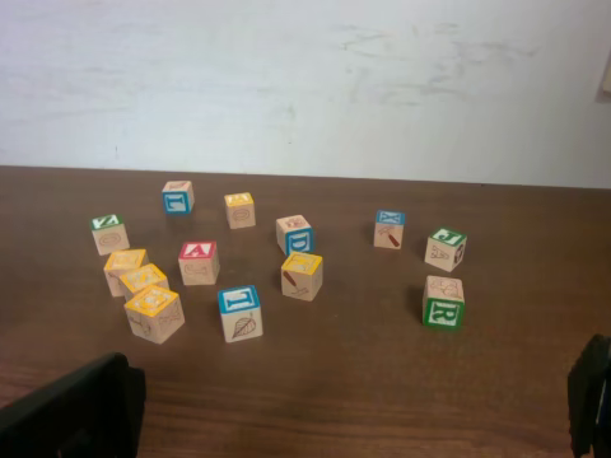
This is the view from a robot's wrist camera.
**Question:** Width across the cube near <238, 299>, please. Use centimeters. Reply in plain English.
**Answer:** The width of the cube near <238, 299> is 2.9 cm.

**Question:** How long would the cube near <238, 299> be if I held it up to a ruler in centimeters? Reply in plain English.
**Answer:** Measured end to end, the cube near <238, 299> is approximately 4.2 cm.

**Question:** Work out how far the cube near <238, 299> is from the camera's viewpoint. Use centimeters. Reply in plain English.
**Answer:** Along the camera's viewing axis, the cube near <238, 299> is 32.9 cm out.

